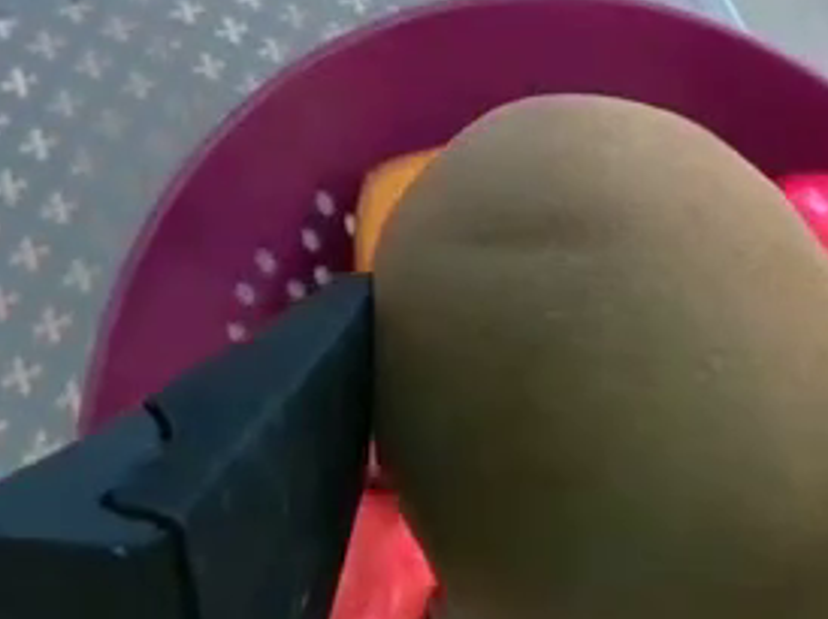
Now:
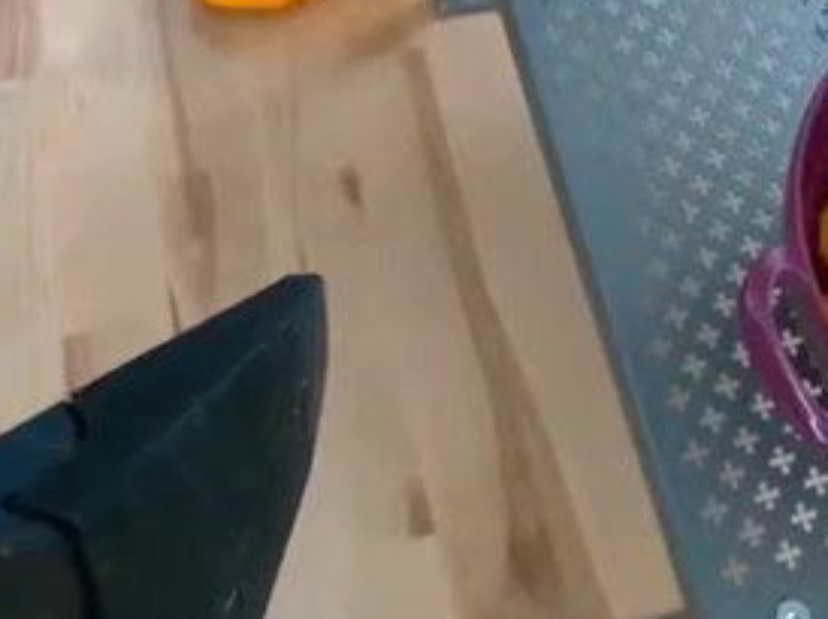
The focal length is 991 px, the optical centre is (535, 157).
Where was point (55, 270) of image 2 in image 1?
out of view
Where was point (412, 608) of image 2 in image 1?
out of view
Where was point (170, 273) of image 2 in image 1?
out of view
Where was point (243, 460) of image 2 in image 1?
on the gripper
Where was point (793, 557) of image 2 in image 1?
out of view
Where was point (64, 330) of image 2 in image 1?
out of view
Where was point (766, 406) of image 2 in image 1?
out of view
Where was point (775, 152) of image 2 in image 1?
hidden
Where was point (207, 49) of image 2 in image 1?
out of view
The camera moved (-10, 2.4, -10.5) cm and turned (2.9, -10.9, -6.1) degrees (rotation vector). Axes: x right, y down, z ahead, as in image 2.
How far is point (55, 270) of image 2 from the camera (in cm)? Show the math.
In image 1: out of view, so can't triangulate
Depth by eye ≈ 41.2 cm
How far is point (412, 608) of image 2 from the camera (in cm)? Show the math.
In image 1: out of view, so can't triangulate
Depth by eye ≈ 37.1 cm
